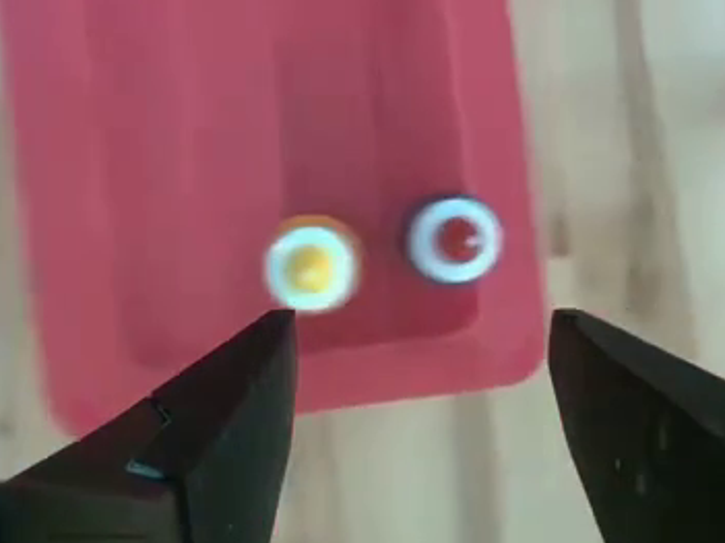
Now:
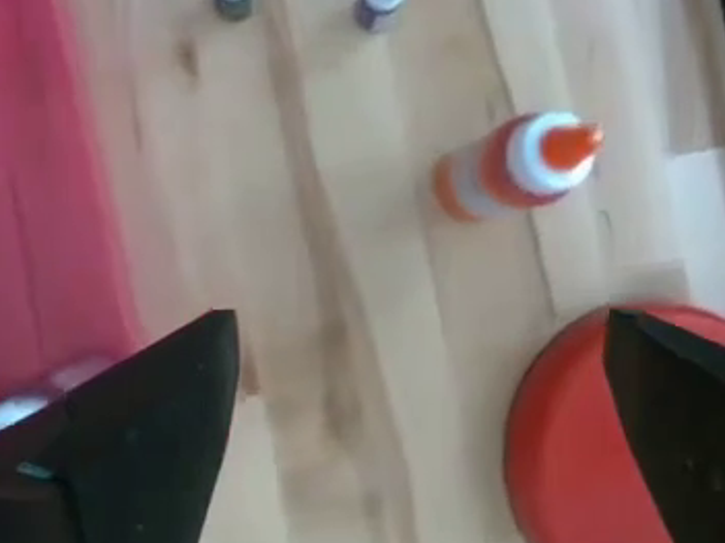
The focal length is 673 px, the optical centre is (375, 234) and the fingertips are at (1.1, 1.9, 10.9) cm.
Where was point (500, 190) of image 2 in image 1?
out of view
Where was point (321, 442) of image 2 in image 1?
[620, 311]
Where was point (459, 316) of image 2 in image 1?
out of view
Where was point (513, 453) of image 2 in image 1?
out of view
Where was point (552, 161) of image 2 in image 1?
out of view
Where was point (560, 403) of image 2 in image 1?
out of view
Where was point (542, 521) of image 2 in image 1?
out of view
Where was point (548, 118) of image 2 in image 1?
out of view
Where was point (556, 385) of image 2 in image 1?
out of view
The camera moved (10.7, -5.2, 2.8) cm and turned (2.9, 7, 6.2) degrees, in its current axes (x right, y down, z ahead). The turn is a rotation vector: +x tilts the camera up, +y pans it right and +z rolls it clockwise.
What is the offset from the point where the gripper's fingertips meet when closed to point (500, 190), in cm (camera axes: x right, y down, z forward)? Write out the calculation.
Same point in image 1: out of view, so can't triangulate
Depth by eye ~ 25.4 cm
Right of the camera = (x - centre x) * depth / focal length = (500 - 375) * 25.4 / 673 = 4.7 cm
Down from the camera = (y - centre y) * depth / focal length = (190 - 234) * 25.4 / 673 = -1.7 cm
Offset = (right, down, depth) - fingertips = (4.7, -1.7, 25.4) - (1.1, 1.9, 10.9) = (3.6, -3.6, 14.5) cm
Is that point where the fingertips would close? no
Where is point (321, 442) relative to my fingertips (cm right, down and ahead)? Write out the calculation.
Same point in image 1: (620, 311)
Lens distortion: small
Corrected for the turn = (620, 311) rotated by (-2.9, -7, -6.2) degrees = (540, 320)
Disparity in x = 540 - 321 = 219 px
Pixels from centre = 540 - 375 = 165 px
Depth = (focal length * move right - pixels from centre * move ahead) / disparity = (673 * 10.7 - 165 * 2.8) / 219 = (7201.1 - 462) / 219 = 6739.1 / 219 = 30.8 cm
Right of the camera = (x - centre x) * depth / focal length = (321 - 375) * 30.8 / 673 = -2.5 cm
Down from the camera = (y - centre y) * depth / focal length = (442 - 234) * 30.8 / 673 = 9.5 cm
Offset = (right, down, depth) - fingertips = (-2.5, 9.5, 30.8) - (1.1, 1.9, 10.9) = (-3.6, 7.6, 19.9) cm
Is that point where the fingertips would close? no
